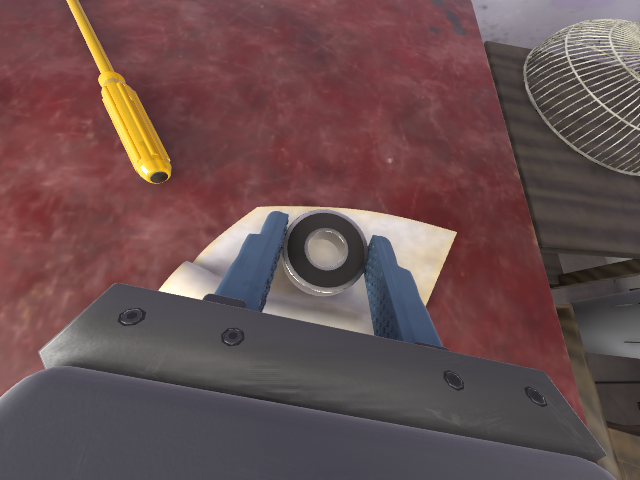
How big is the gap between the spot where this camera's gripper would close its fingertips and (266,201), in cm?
7.0

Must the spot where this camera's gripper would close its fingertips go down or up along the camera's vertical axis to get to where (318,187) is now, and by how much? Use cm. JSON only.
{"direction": "up", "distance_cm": 4.1}

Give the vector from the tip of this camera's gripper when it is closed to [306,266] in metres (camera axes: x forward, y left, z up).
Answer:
(-0.013, 0.011, -0.014)

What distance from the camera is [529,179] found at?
0.52m

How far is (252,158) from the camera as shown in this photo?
0.690 ft

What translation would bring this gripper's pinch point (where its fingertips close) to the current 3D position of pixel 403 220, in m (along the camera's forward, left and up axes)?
(0.059, -0.062, 0.015)

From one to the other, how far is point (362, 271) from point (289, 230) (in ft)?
0.15

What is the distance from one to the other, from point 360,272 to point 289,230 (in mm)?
44

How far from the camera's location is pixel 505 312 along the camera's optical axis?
0.658ft

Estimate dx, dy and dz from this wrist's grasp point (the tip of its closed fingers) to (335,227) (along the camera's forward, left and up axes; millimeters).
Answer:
(-3, -5, 6)

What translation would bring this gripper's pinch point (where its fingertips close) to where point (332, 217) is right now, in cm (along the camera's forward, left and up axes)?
(-0.1, -0.3, 1.2)

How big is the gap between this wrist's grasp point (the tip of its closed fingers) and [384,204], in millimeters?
84

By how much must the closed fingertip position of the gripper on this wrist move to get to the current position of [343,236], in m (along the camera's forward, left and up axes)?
(-0.004, -0.009, 0.001)

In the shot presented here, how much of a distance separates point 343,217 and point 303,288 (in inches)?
1.78

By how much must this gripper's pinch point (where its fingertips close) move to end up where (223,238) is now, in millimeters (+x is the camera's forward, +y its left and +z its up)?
(32, 70, 1)

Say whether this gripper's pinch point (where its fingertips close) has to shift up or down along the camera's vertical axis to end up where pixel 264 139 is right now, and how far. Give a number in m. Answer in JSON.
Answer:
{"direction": "up", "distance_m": 0.081}

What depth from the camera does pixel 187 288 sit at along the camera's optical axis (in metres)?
0.14

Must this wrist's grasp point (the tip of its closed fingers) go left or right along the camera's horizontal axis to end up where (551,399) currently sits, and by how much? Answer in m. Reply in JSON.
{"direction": "right", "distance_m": 0.051}

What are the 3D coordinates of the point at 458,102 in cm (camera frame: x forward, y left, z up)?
(26.9, -13.8, 13.7)

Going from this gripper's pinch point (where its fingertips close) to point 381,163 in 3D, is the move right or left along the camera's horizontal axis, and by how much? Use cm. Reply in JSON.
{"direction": "right", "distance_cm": 4.8}
